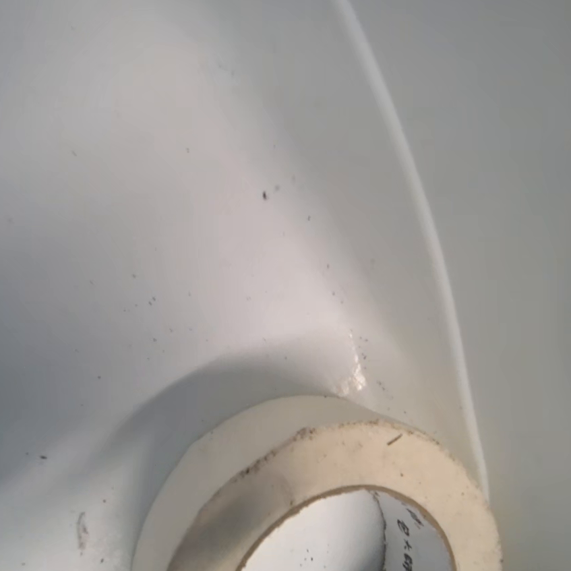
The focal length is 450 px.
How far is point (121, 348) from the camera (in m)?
0.13
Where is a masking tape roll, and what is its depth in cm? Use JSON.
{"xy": [301, 449], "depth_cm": 11.7}
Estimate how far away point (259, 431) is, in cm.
12.7
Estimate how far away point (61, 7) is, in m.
0.12
